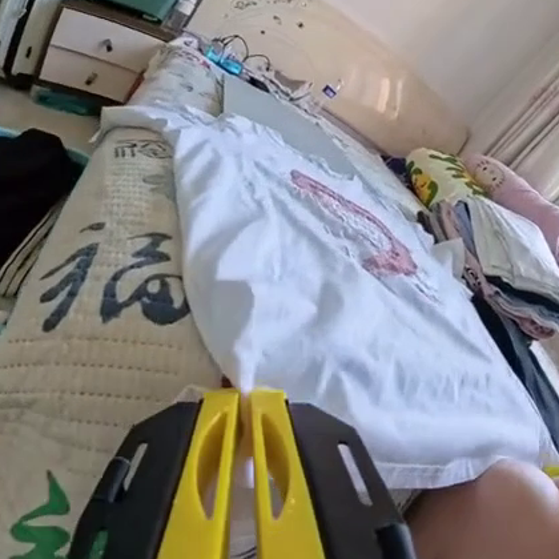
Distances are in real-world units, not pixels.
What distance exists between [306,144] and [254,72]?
979 mm

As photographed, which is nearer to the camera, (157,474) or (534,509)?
(157,474)

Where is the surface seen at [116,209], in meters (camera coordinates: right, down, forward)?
(-0.116, -0.055, 0.259)

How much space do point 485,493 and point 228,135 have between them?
0.556 metres

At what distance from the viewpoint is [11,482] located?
166 millimetres

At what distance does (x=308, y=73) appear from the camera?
1.830 metres

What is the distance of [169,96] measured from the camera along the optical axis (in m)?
0.688

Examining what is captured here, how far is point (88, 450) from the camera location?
14.4 centimetres

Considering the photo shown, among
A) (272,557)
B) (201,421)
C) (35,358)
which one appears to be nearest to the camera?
(272,557)

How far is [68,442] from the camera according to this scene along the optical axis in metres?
0.144

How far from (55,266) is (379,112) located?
8.336 ft

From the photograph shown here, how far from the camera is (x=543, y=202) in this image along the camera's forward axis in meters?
1.539

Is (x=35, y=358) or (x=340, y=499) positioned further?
(x=35, y=358)

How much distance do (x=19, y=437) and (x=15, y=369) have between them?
44 millimetres

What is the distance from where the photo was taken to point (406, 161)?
2092 millimetres

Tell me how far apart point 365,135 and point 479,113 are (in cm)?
91.3

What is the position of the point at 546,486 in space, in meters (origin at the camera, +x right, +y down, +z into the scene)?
(0.257, 0.170, 0.262)

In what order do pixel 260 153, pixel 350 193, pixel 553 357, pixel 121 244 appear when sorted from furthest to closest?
pixel 553 357 → pixel 350 193 → pixel 260 153 → pixel 121 244

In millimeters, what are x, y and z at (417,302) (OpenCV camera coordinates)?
(156, 21, 413)

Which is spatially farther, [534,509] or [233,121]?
[233,121]

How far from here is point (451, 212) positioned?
3.374ft

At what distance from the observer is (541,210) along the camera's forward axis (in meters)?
1.509

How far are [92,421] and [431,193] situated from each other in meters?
1.909
